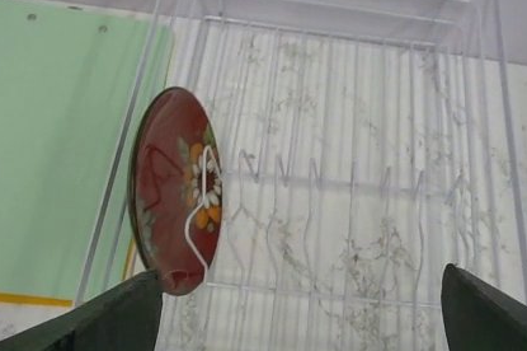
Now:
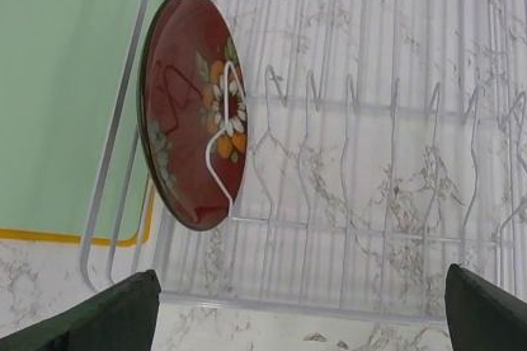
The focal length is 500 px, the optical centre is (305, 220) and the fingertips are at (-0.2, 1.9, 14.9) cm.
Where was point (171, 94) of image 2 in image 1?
[155, 171]
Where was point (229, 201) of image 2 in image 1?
[204, 268]
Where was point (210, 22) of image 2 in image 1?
[192, 114]
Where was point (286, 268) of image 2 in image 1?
[255, 329]
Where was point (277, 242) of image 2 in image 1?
[247, 305]
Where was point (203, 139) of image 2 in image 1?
[183, 212]
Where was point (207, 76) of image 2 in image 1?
[188, 158]
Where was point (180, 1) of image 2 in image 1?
[170, 97]
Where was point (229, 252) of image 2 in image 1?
[203, 314]
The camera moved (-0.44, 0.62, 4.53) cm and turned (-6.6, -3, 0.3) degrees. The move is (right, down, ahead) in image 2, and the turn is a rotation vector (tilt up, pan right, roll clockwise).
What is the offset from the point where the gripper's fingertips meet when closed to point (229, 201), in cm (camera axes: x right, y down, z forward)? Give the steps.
Match in image 1: (204, 268)
Lens distortion: small, but the shift is too small to rely on once the turn is undone
Depth by eye ~ 38.4 cm
Right of the camera = (x - centre x) * depth / focal length = (229 - 305) * 38.4 / 500 = -5.8 cm
Down from the camera = (y - centre y) * depth / focal length = (201 - 220) * 38.4 / 500 = -1.5 cm
Offset = (right, down, depth) - fingertips = (-5.8, -1.5, 38.4) - (-0.2, 1.9, 14.9) = (-5.6, -3.4, 23.5) cm
Between the fingers? no
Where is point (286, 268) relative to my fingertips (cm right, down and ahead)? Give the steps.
Match in image 1: (255, 329)
Lens distortion: small
With the camera's turn undone = (255, 329) rotated by (6.6, 3, -0.3) degrees = (282, 270)
Shift in x = 282 - 286 = -4 px, too small to triangulate
Depth by eye ~ 39.5 cm
Right of the camera = (x - centre x) * depth / focal length = (286 - 305) * 39.5 / 500 = -1.5 cm
Down from the camera = (y - centre y) * depth / focal length = (268 - 220) * 39.5 / 500 = 3.8 cm
Offset = (right, down, depth) - fingertips = (-1.5, 3.8, 39.5) - (-0.2, 1.9, 14.9) = (-1.3, 1.9, 24.6) cm
Between the fingers? no
